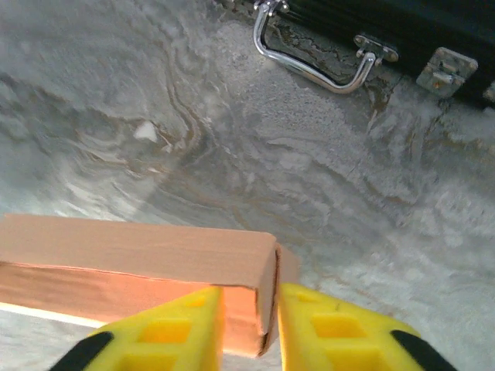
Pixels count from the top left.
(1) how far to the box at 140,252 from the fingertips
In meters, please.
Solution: 0.051 m, roughly.
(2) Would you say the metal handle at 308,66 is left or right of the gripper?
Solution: Right, that's it.
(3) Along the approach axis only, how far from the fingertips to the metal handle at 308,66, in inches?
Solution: That'd be 7.7 in.
